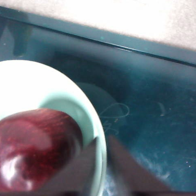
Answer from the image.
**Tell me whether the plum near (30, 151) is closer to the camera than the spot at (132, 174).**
no

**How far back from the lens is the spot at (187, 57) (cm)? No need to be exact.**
14 centimeters

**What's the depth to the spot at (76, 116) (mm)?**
138 millimeters

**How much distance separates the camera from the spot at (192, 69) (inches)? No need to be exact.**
6 inches

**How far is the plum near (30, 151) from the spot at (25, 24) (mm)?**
125 millimeters

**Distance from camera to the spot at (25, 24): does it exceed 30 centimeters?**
no

